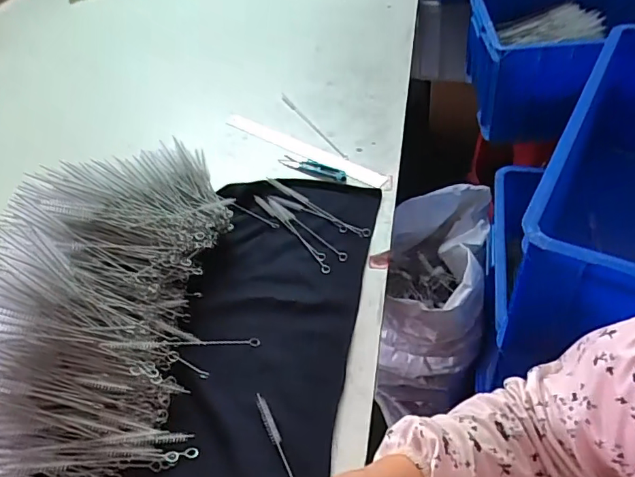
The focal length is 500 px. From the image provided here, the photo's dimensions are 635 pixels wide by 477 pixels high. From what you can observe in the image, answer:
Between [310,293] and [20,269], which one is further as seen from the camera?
[310,293]

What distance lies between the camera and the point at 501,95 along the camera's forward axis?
3.407 ft

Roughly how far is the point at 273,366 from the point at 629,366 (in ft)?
1.13

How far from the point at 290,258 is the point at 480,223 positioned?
1.842 ft

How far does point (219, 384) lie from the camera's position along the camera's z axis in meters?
0.51

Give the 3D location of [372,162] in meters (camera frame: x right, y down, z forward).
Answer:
(0.088, -0.121, 0.793)

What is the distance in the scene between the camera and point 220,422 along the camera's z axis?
48.8 centimetres

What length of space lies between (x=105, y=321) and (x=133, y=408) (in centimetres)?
8.9

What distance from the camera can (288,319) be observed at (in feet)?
1.88

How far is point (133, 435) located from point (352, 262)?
1.011 ft

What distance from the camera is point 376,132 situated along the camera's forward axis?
852mm

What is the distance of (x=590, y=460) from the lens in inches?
12.20

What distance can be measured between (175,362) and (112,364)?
5.9 cm

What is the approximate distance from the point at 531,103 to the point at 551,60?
0.09 m

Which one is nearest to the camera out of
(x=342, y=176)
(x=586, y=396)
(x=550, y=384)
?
(x=586, y=396)

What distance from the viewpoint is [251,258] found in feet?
2.11

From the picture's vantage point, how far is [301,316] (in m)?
0.57

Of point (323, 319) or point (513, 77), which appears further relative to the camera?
point (513, 77)

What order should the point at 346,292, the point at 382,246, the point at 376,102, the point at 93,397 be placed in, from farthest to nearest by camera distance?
the point at 376,102 → the point at 382,246 → the point at 346,292 → the point at 93,397

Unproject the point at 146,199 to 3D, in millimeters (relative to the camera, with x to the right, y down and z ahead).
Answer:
(-212, -48, 618)

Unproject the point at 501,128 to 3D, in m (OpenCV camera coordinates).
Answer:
(0.407, -0.244, 1.103)

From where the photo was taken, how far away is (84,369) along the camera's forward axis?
471 millimetres

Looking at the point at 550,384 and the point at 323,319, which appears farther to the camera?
the point at 323,319
